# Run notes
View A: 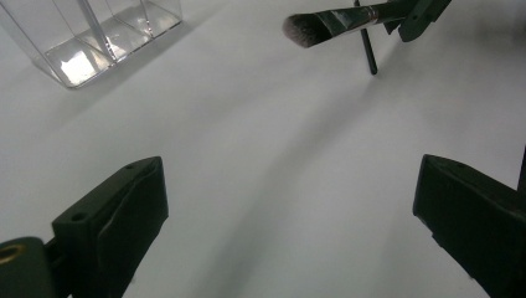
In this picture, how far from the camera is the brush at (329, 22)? Around 14.3 centimetres
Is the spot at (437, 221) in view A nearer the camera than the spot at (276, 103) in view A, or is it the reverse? The spot at (437, 221) in view A
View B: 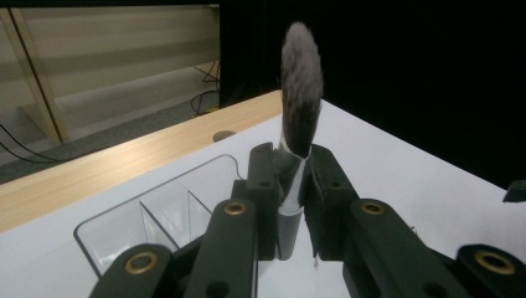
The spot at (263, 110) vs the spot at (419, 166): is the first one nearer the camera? No
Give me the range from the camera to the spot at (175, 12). Around 138.8 centimetres
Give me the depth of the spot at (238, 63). Around 138.7 centimetres
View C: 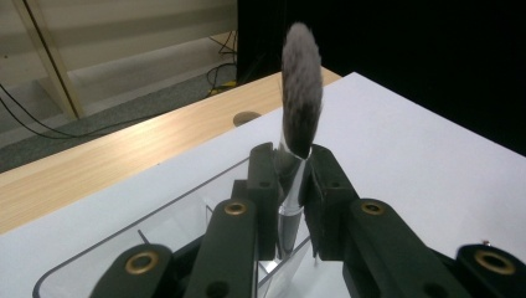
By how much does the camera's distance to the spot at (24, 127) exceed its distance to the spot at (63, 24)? Around 16.8 centimetres
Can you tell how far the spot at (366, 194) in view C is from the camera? Around 29.8 centimetres
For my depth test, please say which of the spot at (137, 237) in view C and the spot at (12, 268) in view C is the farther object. The spot at (12, 268) in view C
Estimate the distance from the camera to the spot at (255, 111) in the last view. Around 42.2 centimetres
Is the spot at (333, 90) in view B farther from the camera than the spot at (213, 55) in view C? No
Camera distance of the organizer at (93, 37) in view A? Around 20.2 centimetres
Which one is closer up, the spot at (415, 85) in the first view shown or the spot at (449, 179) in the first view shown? The spot at (449, 179) in the first view shown
